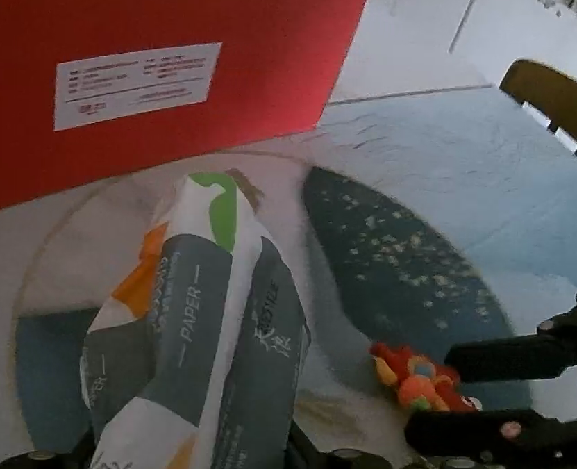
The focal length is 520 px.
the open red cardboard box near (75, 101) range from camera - 7.9 inches
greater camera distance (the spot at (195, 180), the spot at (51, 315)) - The spot at (51, 315)
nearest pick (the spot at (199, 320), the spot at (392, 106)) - The spot at (199, 320)
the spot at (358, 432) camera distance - 7.6 inches
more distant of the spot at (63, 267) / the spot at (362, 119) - The spot at (362, 119)
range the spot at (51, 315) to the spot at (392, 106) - 12.4 inches
